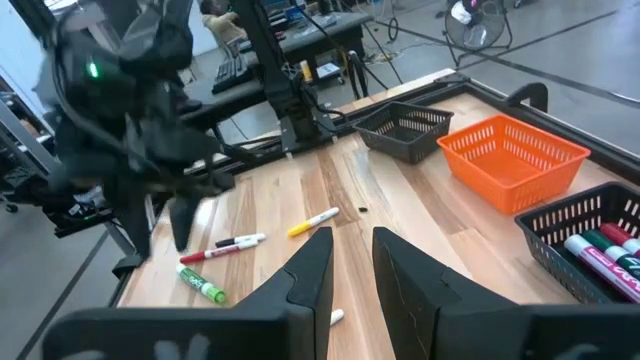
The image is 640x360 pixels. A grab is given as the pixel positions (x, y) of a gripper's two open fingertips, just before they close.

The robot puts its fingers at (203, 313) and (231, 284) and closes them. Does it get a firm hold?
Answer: No

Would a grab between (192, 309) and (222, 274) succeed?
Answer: Yes

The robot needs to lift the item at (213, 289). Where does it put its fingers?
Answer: [[189, 294], [209, 275]]

